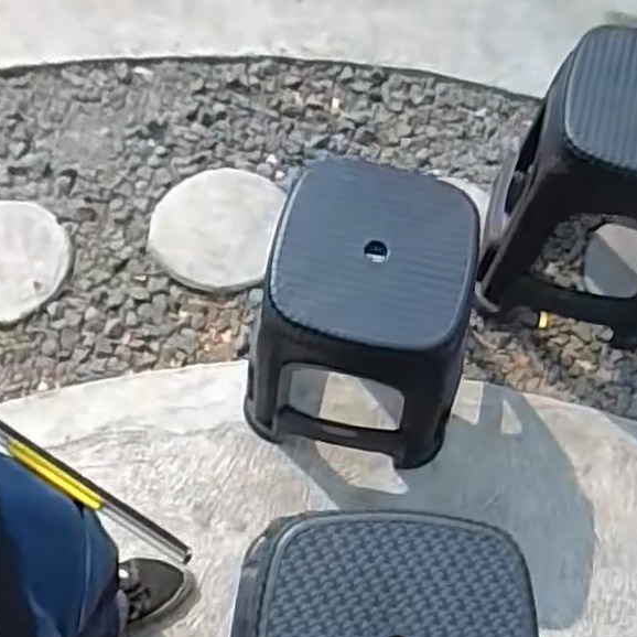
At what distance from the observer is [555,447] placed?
4.623 ft

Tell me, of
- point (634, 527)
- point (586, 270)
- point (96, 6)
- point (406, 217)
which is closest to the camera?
point (406, 217)

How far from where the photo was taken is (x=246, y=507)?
135.7 cm

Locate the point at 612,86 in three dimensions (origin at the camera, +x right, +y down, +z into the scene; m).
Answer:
(0.438, -0.344, 1.125)

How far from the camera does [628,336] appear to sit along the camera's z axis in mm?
1498

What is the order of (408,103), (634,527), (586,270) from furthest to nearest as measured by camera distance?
(408,103) → (586,270) → (634,527)

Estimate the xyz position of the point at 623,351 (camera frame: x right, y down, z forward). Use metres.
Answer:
(0.618, 0.065, 1.491)

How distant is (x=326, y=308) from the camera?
1007 mm

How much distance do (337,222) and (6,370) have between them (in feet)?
2.63

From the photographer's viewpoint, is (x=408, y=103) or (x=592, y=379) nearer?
(x=592, y=379)

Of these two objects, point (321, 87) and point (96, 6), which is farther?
point (96, 6)

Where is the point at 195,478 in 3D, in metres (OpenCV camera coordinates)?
(-0.226, 0.296, 1.387)

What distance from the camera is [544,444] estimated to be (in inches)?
55.84

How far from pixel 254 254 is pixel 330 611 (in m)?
0.95

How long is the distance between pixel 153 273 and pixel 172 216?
129mm

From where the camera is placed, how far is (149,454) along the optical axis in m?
1.42

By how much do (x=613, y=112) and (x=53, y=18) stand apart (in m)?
1.36

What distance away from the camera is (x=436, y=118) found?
1715mm

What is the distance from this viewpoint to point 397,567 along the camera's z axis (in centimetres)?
72.9

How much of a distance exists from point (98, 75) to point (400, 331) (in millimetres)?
1155

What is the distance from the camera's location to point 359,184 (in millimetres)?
1072

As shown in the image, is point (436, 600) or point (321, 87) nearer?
point (436, 600)

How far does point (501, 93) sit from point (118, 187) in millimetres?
867
